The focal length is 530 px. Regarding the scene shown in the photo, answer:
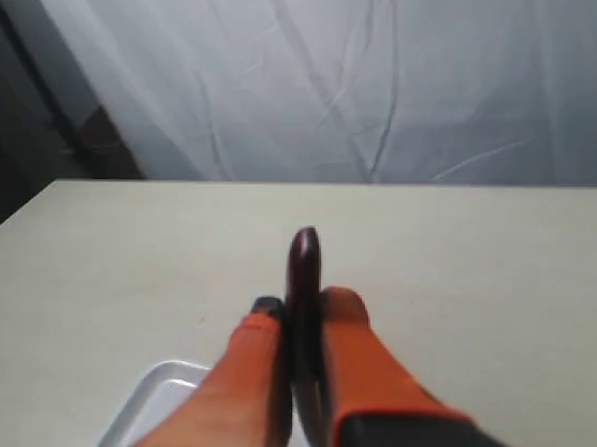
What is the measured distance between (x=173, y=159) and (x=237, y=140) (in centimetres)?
15.7

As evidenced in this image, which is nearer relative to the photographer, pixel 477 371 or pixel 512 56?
pixel 477 371

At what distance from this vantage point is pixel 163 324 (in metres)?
0.545

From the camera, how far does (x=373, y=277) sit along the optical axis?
19.92 inches

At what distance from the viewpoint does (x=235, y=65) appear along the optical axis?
73.7cm

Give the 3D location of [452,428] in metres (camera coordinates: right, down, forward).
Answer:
(0.020, 0.026, 0.069)

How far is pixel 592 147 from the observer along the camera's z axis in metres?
0.602

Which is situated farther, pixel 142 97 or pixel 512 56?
pixel 142 97

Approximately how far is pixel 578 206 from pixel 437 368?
217 mm

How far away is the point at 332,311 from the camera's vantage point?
0.108m

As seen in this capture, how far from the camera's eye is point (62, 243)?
2.410 ft

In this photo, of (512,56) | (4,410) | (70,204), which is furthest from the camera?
(70,204)

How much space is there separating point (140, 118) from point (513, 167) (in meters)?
0.596

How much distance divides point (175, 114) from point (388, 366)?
81.9 cm

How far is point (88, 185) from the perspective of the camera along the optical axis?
852 mm

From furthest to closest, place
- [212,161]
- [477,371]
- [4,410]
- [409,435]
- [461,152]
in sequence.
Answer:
[212,161], [461,152], [4,410], [477,371], [409,435]

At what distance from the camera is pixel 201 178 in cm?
93.5

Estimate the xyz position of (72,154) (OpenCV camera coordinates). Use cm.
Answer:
(-39.8, -12.1, 93.1)

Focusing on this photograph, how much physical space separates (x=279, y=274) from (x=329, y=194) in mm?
135

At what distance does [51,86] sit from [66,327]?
52.8cm

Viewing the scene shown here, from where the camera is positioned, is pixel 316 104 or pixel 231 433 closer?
pixel 231 433

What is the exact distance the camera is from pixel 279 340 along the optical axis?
0.344 ft

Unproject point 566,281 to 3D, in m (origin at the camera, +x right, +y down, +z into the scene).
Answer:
(0.217, 0.047, 0.437)
